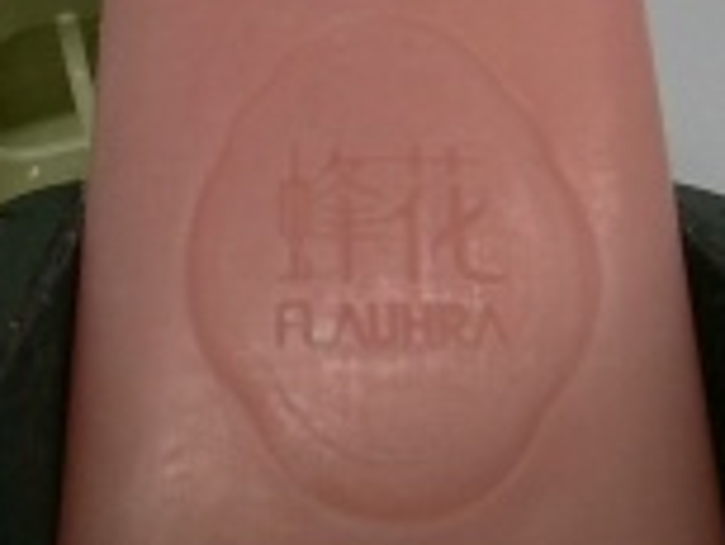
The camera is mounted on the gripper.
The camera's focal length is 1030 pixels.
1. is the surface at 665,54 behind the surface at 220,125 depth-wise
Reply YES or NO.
YES.
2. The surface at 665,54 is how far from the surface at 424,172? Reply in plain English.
Around 102 mm.
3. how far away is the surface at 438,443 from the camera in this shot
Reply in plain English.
I'd say 78 mm.
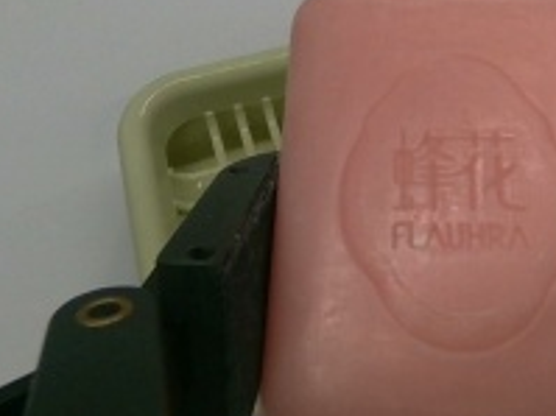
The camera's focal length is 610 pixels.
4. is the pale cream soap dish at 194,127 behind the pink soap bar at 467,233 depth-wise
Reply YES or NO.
YES.
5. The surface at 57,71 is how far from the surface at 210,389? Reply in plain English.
Around 181 mm.
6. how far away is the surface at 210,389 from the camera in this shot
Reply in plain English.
I'd say 75 mm.
